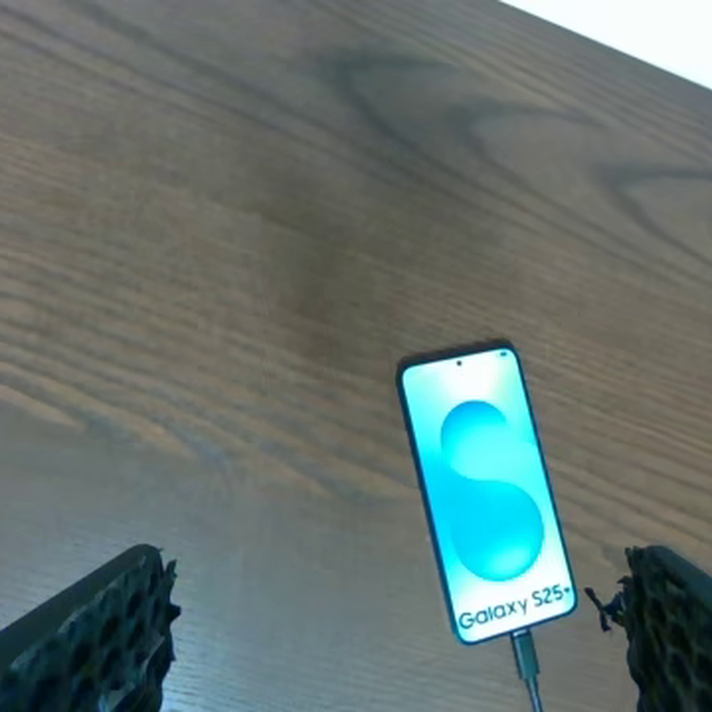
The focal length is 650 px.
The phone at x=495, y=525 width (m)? 0.075 metres
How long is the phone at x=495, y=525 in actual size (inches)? 6.3 inches
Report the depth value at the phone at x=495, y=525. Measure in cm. 36.1 centimetres
